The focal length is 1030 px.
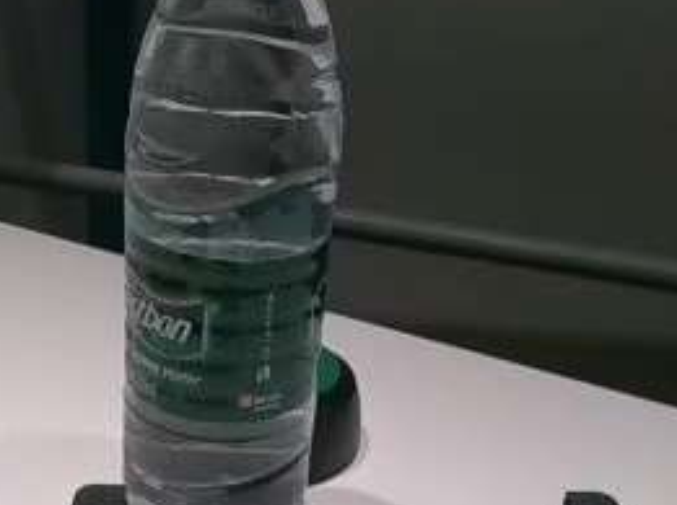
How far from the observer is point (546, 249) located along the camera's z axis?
2.541ft

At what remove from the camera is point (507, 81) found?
3.008 ft

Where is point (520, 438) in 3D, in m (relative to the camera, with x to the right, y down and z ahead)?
(0.079, 0.082, 0.445)

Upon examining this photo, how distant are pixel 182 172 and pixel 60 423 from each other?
178mm

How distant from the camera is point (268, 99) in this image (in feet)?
0.916

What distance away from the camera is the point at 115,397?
0.440m

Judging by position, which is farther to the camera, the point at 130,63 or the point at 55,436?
the point at 130,63

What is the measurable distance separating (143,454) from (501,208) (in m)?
0.679

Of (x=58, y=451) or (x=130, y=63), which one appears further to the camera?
(x=130, y=63)

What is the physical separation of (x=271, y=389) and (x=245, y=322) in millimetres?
26

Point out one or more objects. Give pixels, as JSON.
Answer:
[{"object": "upright water bottle", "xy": [226, 226]}]

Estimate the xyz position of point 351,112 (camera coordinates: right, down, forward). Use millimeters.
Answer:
(10, -125, 959)

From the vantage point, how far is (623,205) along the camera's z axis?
927 millimetres

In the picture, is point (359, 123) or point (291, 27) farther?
point (359, 123)

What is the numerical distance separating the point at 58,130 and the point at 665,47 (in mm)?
537

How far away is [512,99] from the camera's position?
921 mm

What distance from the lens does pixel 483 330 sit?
0.999m

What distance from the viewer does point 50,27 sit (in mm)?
922
